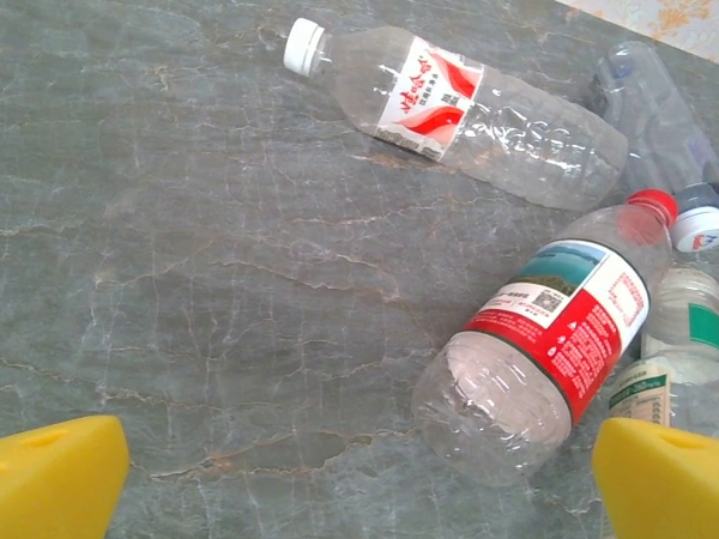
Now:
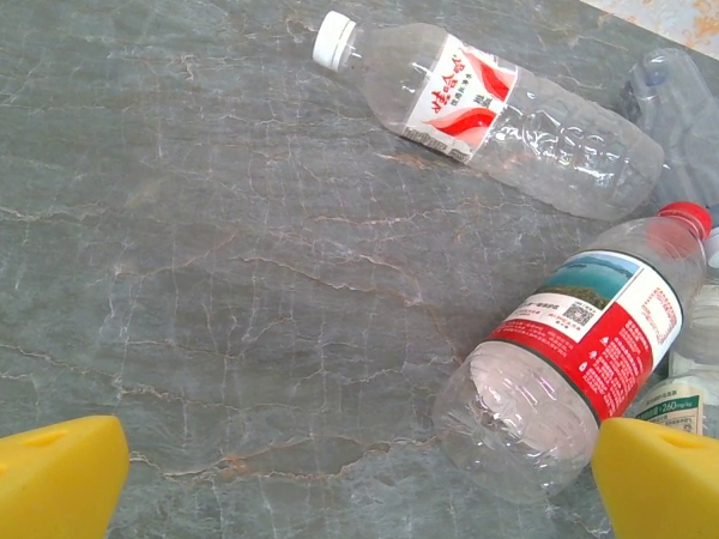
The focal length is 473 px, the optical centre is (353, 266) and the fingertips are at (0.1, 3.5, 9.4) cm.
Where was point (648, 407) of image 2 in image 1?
[621, 389]
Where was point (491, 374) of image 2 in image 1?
[469, 365]
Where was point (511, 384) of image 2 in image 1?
[487, 373]
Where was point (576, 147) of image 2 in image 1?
[543, 141]
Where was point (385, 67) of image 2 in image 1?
[355, 70]
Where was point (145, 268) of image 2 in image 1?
[125, 277]
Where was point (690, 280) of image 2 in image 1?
[656, 265]
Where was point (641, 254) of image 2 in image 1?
[608, 241]
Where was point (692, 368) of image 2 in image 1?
[661, 349]
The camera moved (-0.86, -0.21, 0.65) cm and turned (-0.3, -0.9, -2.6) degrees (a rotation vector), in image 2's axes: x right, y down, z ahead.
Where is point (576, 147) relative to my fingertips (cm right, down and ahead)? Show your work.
Match in image 1: (543, 141)
Lens distortion: small, but the parallax is too slight for a reliable depth
Estimated depth ≈ 28.1 cm
Right of the camera ≈ 13.4 cm
Down from the camera ≈ -7.1 cm
Offset = (right, down, depth) − fingertips = (13.4, -7.1, 28.1) − (0.1, 3.5, 9.4) = (13.3, -10.6, 18.7) cm
Between the fingers? no
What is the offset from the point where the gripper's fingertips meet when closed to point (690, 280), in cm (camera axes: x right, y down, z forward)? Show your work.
Match in image 1: (656, 265)
Lens distortion: small
Without the rotation = (656, 265) rotated by (0.3, 0.9, 2.6) degrees = (666, 277)
Disparity in x = 666 − 690 = -24 px
Pixels from centre = 666 − 353 = 313 px
Depth = (focal length × move right − pixels from centre × move ahead) / disparity = (473 × (-0.86) − 313 × 0.65) / (-24) = (-406.78 − 203.45) / (-24) = -610.23 / (-24) = 25.4 cm
Right of the camera ≈ 18.3 cm
Down from the camera ≈ 0.8 cm
Offset = (right, down, depth) − fingertips = (18.3, 0.8, 25.4) − (0.1, 3.5, 9.4) = (18.2, -2.7, 16.0) cm
Between the fingers? no
